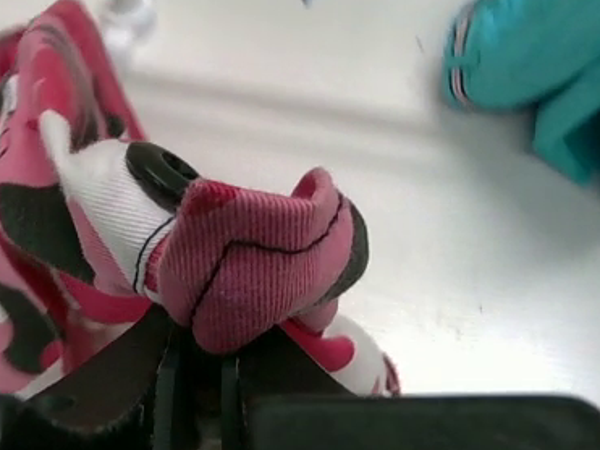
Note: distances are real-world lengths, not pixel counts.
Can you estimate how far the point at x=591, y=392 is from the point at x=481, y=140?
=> ~9.1 in.
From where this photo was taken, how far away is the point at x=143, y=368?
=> ~3.3 in.
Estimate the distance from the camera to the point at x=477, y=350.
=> ~19.9 in.
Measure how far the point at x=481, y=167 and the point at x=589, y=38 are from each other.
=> ~6.8 in.
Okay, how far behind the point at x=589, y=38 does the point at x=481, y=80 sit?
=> ~4.2 in.
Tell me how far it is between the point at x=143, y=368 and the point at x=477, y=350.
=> ~17.9 in.
